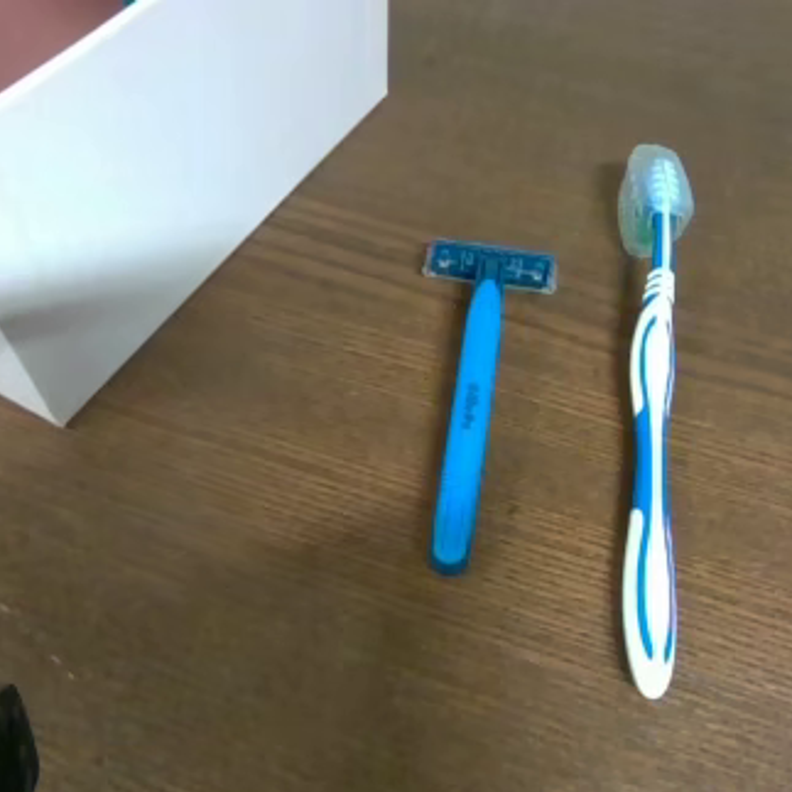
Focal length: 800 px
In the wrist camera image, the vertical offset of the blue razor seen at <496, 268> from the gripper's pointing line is 1.4 cm up.
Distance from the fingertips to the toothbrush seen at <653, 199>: 21.8 cm.
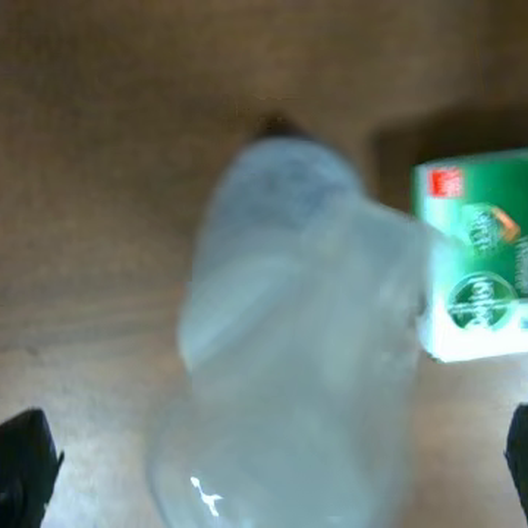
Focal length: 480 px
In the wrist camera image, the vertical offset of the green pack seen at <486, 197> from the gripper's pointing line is 1.3 cm up.
